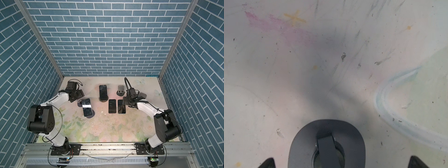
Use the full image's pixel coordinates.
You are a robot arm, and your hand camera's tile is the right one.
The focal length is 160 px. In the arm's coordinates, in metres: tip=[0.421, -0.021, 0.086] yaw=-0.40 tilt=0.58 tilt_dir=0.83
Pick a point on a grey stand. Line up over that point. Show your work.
Grey stand: pixel (302, 153)
Where the gripper would land: (323, 129)
Offset right in the picture ≈ -0.022 m
Offset up in the picture ≈ -0.021 m
Picture right, in the arm's axes = (cos(yaw), sin(yaw)) = (cos(-0.40), sin(-0.40)) = (0.921, -0.389)
Picture up, in the arm's axes = (-sin(yaw), cos(yaw)) = (0.389, 0.921)
Move = offset right × picture right + offset up × picture up = -0.022 × (0.921, -0.389) + (-0.021) × (0.389, 0.921) = (-0.028, -0.011) m
Goal = tip + move = (0.421, -0.021) + (-0.028, -0.011) = (0.393, -0.032) m
Length of the move = √((-0.028)² + (-0.011)²) = 0.030 m
Lined up to begin with (within 0.02 m)? 0.030 ≥ 0.02, so no
